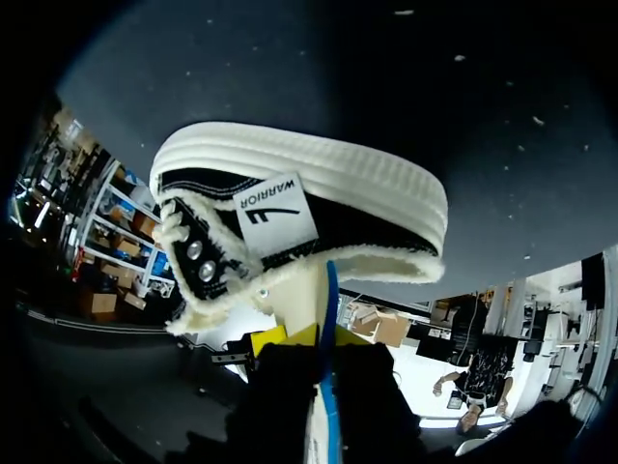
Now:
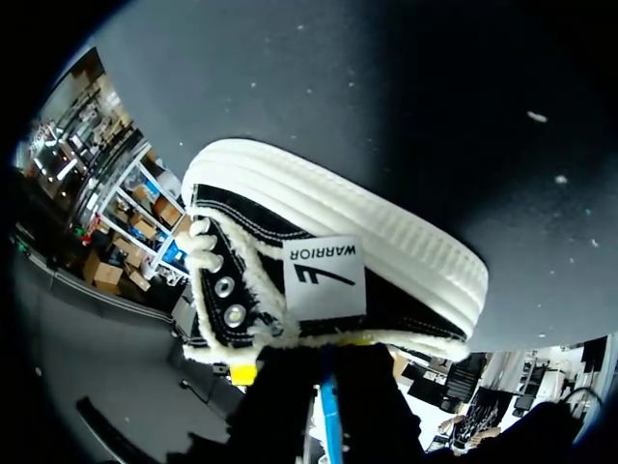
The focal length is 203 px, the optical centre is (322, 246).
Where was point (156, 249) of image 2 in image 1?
[144, 265]
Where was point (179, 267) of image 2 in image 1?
[169, 277]
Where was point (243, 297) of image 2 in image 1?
[211, 252]
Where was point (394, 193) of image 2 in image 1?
[325, 128]
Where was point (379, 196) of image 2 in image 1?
[314, 135]
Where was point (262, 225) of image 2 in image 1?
[216, 186]
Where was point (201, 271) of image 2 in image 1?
[173, 244]
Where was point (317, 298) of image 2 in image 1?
[271, 233]
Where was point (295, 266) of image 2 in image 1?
[247, 212]
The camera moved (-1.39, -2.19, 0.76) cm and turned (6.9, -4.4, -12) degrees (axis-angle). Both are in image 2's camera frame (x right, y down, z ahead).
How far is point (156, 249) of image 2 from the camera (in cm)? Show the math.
Match in image 1: (144, 265)
Lens distortion: too large to triangulate
Depth ≈ 225.2 cm
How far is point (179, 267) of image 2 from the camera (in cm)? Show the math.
Match in image 1: (169, 277)
Lens distortion: too large to triangulate
Depth ≈ 263.8 cm
